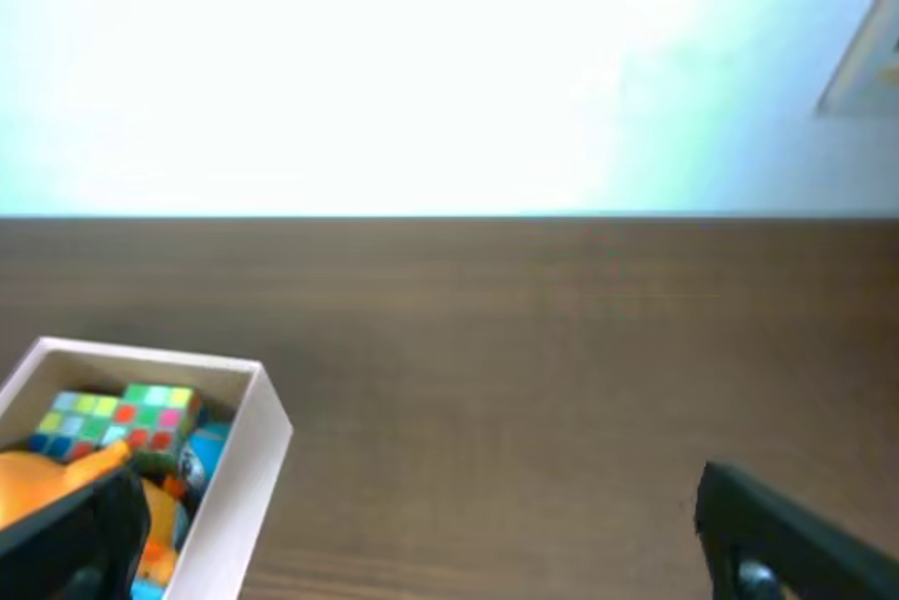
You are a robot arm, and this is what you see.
(1) How far to the left or right of where the gripper is pointing is the multicoloured cube at column 149, row 417? I need it in metres.
Solution: 0.204 metres left
(2) Along the tool's pointing axis, how far past the tip is the multicoloured cube at column 149, row 417? I need it in metres.
Solution: 0.269 metres
